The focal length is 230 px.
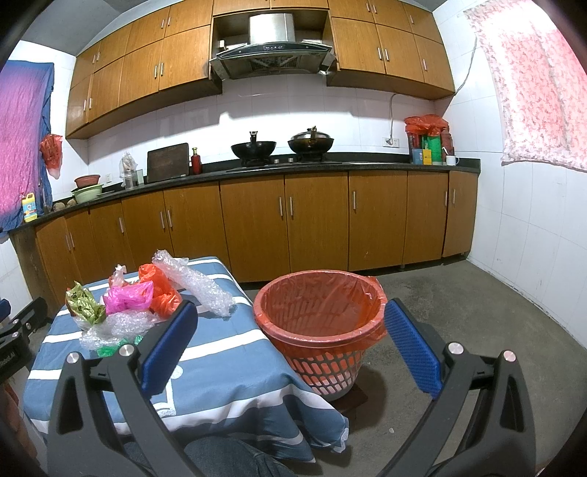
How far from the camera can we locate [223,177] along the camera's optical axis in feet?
4.020

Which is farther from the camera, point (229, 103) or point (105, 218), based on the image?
point (229, 103)

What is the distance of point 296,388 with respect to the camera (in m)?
0.291

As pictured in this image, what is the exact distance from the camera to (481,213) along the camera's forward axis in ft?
4.313

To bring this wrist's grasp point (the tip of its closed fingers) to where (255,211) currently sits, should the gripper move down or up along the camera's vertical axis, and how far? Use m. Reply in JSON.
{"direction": "up", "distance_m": 0.202}

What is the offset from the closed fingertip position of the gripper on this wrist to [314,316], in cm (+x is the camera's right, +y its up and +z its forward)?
(5.9, -17.8, 47.2)

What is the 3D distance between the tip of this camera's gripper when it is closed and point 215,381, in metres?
0.240

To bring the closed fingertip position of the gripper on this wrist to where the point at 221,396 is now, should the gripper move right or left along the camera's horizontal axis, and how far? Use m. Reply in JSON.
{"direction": "left", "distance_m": 0.098}

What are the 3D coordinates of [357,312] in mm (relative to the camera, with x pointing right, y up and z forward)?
(165, -186, 537)

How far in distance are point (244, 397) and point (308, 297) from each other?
369 millimetres

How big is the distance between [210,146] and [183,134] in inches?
11.42

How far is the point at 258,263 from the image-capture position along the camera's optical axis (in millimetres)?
1410

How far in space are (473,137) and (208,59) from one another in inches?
83.13

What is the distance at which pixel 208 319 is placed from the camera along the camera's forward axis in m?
0.406

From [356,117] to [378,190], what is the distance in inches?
32.52

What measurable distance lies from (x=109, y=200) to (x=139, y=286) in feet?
4.526

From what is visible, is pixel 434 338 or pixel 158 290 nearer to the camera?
pixel 434 338

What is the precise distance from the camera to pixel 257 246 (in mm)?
1371

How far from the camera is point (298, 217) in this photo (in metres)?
1.331

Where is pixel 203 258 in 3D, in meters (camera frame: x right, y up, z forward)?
(-0.292, -0.063, 0.700)

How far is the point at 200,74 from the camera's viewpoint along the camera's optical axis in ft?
3.832

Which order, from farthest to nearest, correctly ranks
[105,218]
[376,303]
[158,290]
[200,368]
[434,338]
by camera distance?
1. [105,218]
2. [376,303]
3. [158,290]
4. [200,368]
5. [434,338]

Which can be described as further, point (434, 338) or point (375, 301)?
point (375, 301)

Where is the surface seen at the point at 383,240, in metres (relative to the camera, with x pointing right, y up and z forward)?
(0.603, -0.005, 1.414)

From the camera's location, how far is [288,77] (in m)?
1.546

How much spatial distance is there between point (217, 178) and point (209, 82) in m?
0.809

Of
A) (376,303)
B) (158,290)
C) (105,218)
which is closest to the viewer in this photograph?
(158,290)
